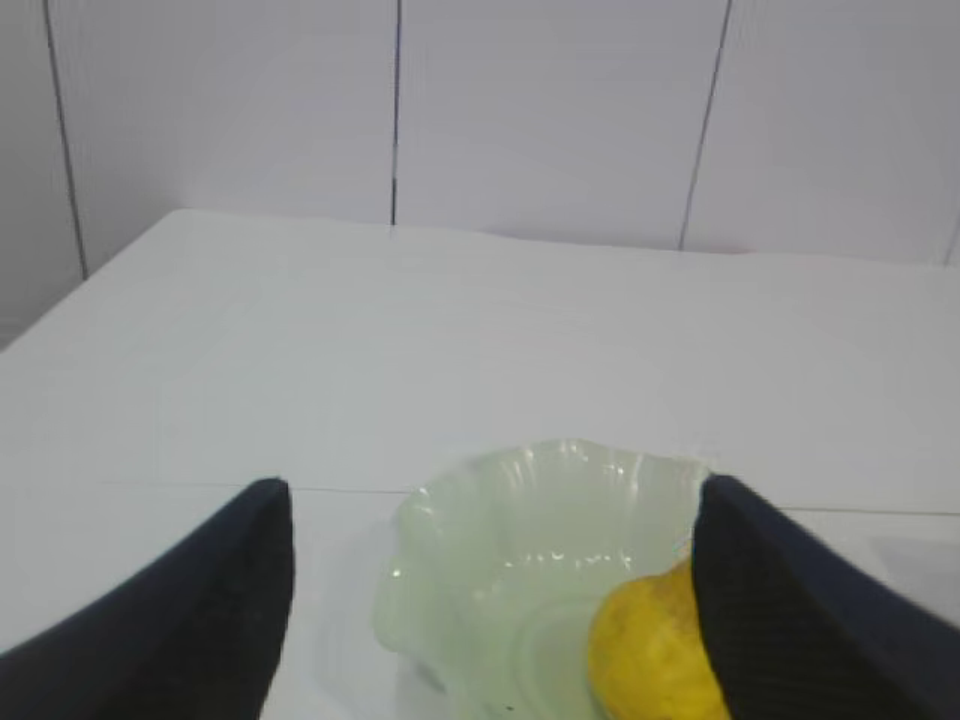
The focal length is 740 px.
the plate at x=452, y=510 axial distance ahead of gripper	8in
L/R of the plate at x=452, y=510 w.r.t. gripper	left
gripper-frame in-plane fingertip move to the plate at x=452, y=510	left: 1in / down: 5in
